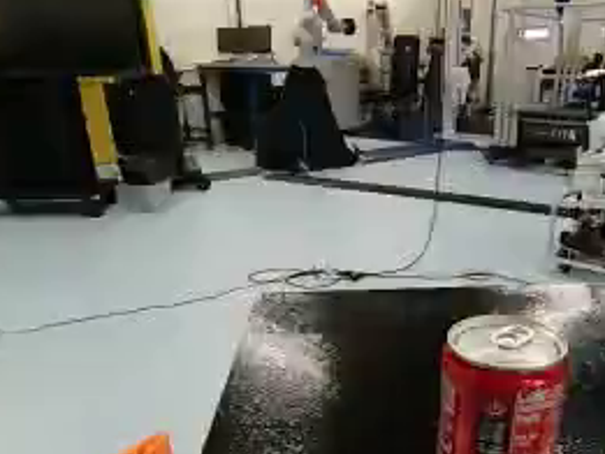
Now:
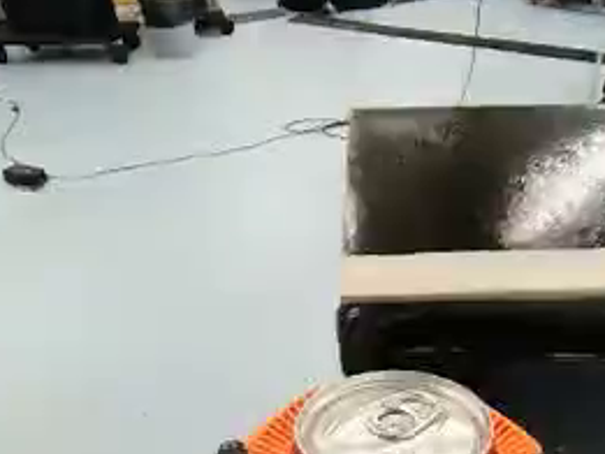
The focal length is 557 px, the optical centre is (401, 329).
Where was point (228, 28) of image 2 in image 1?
[204, 185]
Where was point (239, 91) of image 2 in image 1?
[208, 242]
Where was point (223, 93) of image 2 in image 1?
[192, 245]
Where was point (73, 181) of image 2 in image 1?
[19, 334]
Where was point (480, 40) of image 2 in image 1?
[442, 194]
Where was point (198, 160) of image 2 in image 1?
[155, 312]
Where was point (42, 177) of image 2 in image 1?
out of view
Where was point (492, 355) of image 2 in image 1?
out of view
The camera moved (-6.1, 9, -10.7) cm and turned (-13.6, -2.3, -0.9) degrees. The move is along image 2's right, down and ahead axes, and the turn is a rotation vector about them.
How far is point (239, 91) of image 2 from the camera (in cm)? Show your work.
Match in image 1: (208, 242)
Lens distortion: small
With the camera's turn undone = (208, 242) rotated by (13.6, 2.3, 0.9) degrees = (223, 98)
Parallax in x = 223 − 239 = -16 px
Pixels from centre = 223 − 401 = -178 px
Depth = (focal length × move right − pixels from centre × move ahead) ÷ parallax = (557 × (-6.1) − (-178) × (-10.7)) ÷ (-16) = (-3397.7 − 1904.6) ÷ (-16) = -5302.3 ÷ (-16) = 331.4 cm
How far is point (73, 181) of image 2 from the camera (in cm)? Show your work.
Match in image 1: (19, 334)
Lens distortion: small
With the camera's turn undone = (19, 334) rotated by (13.6, 2.3, 0.9) degrees = (42, 195)
Parallax in x = 42 − 73 = -31 px
Pixels from centre = 42 − 401 = -359 px
Depth = (focal length × move right − pixels from centre × move ahead) ÷ parallax = (557 × (-6.1) − (-359) × (-10.7)) ÷ (-31) = (-3397.7 − 3841.3) ÷ (-31) = -7239 ÷ (-31) = 233.5 cm
